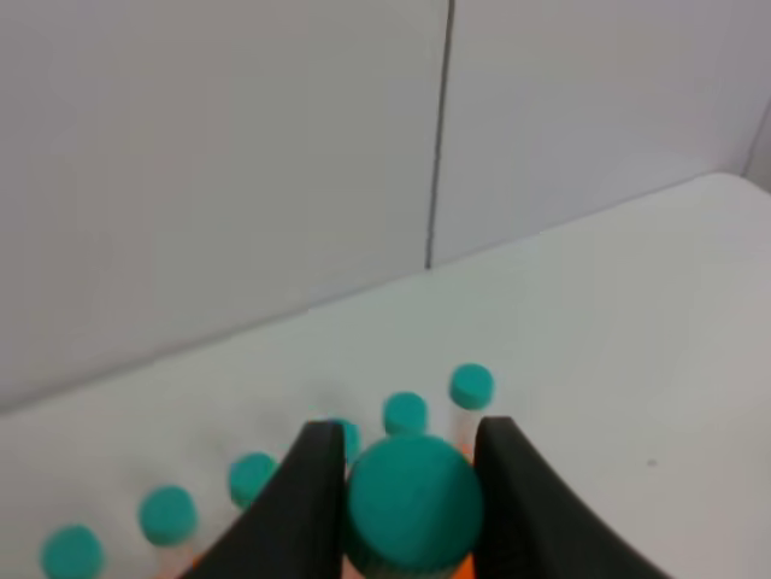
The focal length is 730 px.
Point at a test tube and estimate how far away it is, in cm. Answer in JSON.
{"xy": [416, 508], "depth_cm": 10.3}
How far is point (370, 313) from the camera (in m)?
0.566
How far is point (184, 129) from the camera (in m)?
0.408
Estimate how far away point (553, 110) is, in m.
0.571
